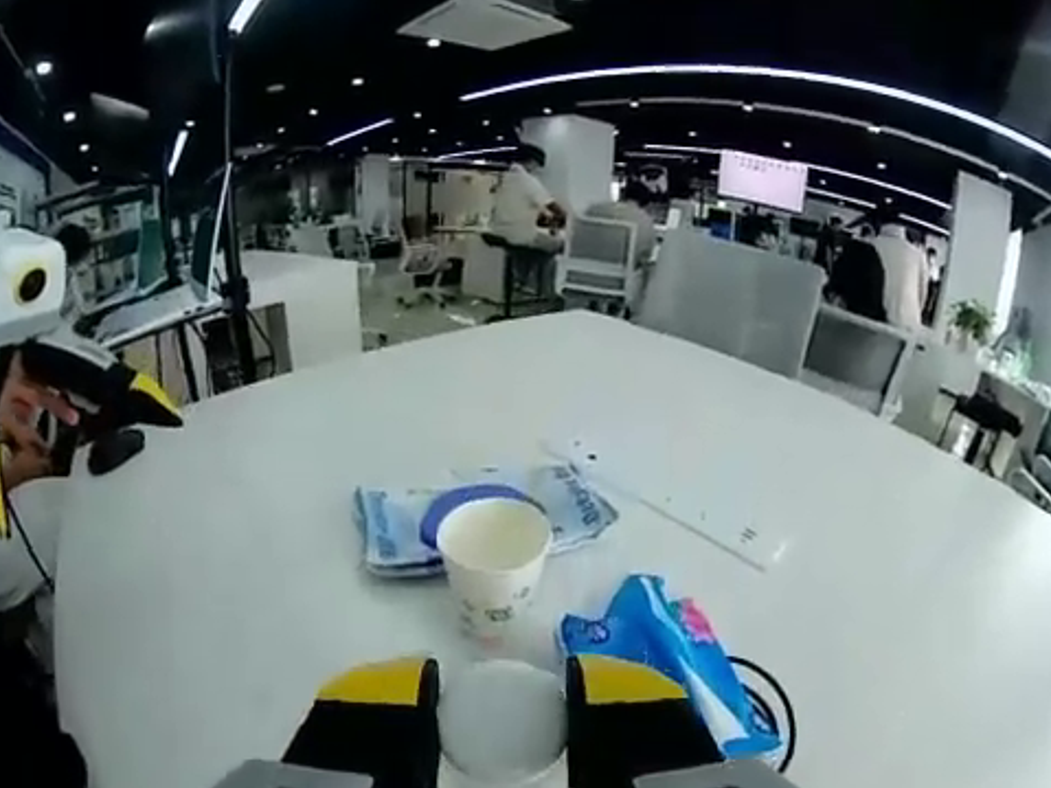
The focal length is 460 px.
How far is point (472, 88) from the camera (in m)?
4.25
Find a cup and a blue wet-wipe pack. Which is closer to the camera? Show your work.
Cup: at (494, 541), depth ≈ 31.6 cm
Blue wet-wipe pack: at (657, 631), depth ≈ 24.3 cm
Depths: 24.3 < 31.6
Closer to the camera: blue wet-wipe pack
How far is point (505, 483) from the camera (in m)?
0.47
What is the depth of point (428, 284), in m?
4.78
